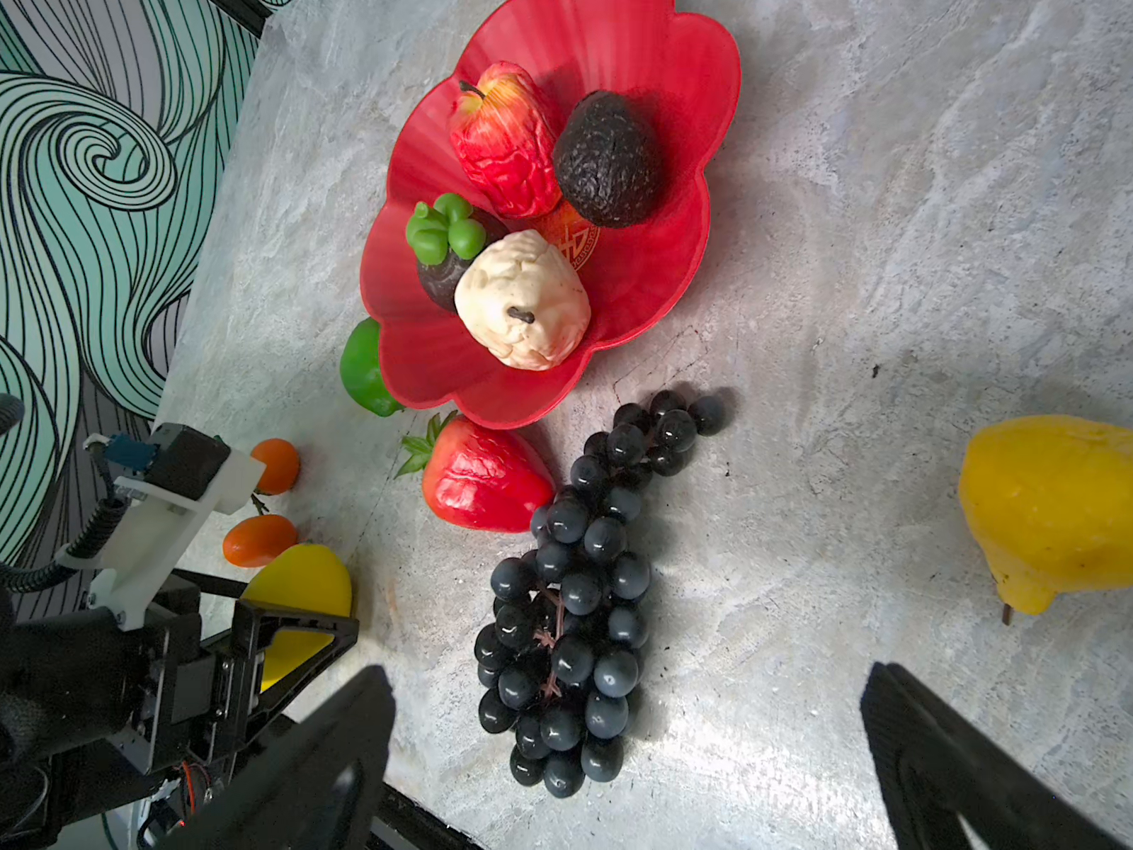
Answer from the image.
(1) In the real world, how wide is the dark avocado at <610, 161>? Use inches.
Solution: 2.2 inches.
(2) Does the width of the red apple at <505, 119> exceed 4 inches?
Solution: No.
(3) In this image, which is closer: the strawberry at <487, 479> or the yellow pear at <1086, 506>?
Solution: The yellow pear.
